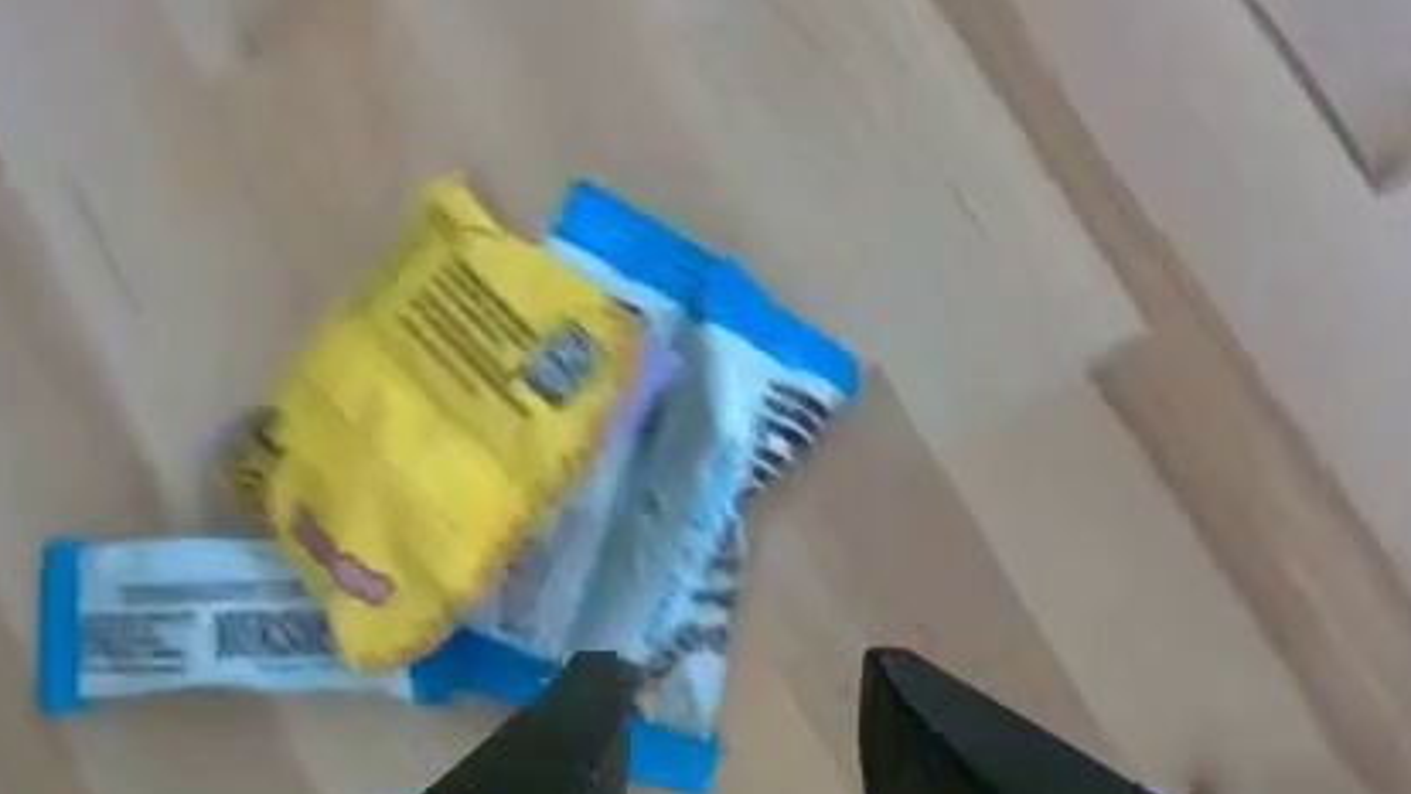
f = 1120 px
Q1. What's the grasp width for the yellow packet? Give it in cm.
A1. about 7.0 centimeters

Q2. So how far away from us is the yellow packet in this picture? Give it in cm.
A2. about 18.2 centimeters

